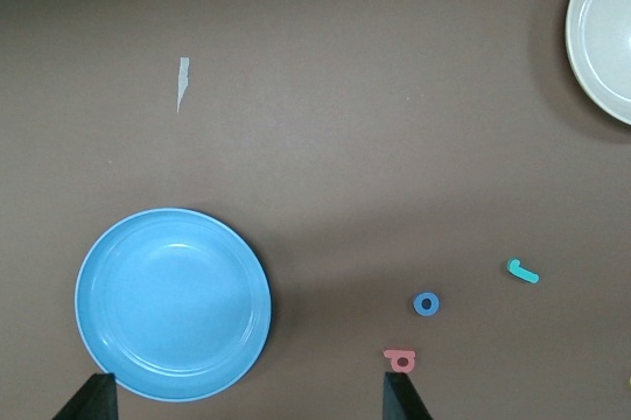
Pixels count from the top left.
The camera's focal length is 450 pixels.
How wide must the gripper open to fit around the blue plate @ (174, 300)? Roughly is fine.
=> roughly 20 cm
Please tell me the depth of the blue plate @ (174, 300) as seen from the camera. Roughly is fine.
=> roughly 47 cm
